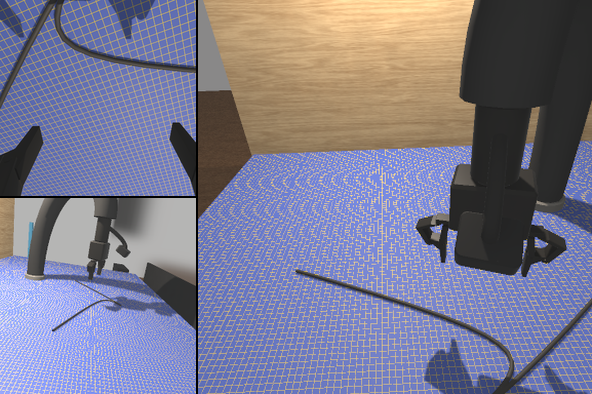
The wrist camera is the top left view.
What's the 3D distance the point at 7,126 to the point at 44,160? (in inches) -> roughly 3.0 inches
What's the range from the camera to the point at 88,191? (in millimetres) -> roughly 305 millimetres
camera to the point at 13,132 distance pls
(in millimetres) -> roughly 251 millimetres
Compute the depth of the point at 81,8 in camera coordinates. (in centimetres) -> roughly 17.2 centimetres
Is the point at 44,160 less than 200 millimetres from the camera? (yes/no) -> no
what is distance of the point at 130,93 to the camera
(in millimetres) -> roughly 211 millimetres
